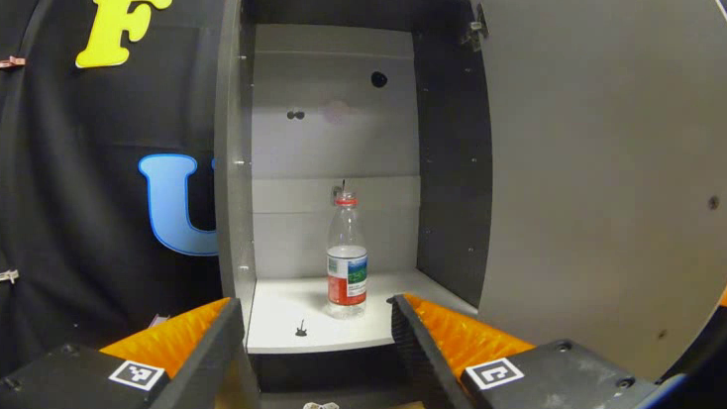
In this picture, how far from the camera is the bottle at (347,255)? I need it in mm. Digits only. 465
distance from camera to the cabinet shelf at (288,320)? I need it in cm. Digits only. 46.2
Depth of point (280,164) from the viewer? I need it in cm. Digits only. 59.9
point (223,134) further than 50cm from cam no
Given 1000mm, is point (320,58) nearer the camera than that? yes
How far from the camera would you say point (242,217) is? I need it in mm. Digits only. 408
